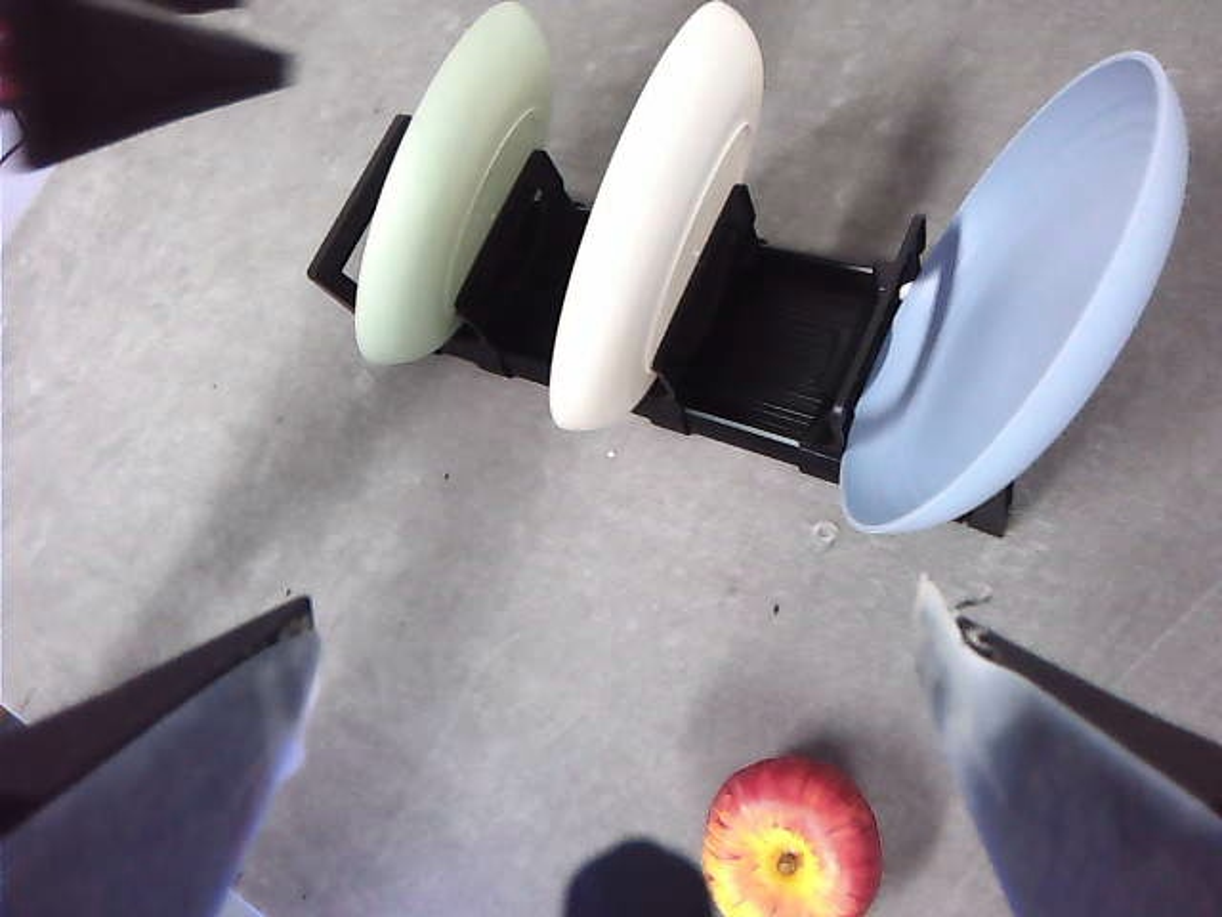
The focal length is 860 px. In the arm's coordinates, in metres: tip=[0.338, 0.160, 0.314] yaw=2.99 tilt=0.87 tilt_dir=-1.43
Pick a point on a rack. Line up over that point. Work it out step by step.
Rack: at (776, 344)
Spot straight below the gripper: (813, 777)
Offset right in the picture: about -0.005 m
Offset up in the picture: about 0.223 m
Picture right, in the arm's axes = (cos(yaw), sin(yaw)) = (cos(2.99), sin(2.99)) = (-0.989, 0.151)
Picture up, in the arm's axes = (-sin(yaw), cos(yaw)) = (-0.151, -0.989)
Move = offset right * picture right + offset up * picture up = -0.005 * (-0.989, 0.151) + 0.223 * (-0.151, -0.989) = (-0.029, -0.221) m
Target = tip + move = (0.338, 0.160) + (-0.029, -0.221) = (0.309, -0.061) m
Distance to move = sqrt((-0.029)^2 + (-0.221)^2) = 0.223 m
Lined up before moving (within 0.02 m)? 0.223 >= 0.02, so no
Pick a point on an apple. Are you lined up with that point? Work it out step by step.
Apple: at (791, 841)
Spot straight below the gripper: (813, 777)
Offset right in the picture: about -0.011 m
Offset up in the picture: about -0.023 m
Picture right, in the arm's axes = (cos(yaw), sin(yaw)) = (cos(2.99), sin(2.99)) = (-0.989, 0.151)
Picture up, in the arm's axes = (-sin(yaw), cos(yaw)) = (-0.151, -0.989)
Move = offset right * picture right + offset up * picture up = -0.011 * (-0.989, 0.151) + (-0.023) * (-0.151, -0.989) = (0.014, 0.021) m
Target = tip + move = (0.338, 0.160) + (0.014, 0.021) = (0.352, 0.181) m
Distance to move = sqrt(0.014^2 + 0.021^2) = 0.025 m
Lined up (within 0.02 m)? 0.025 >= 0.02, so no
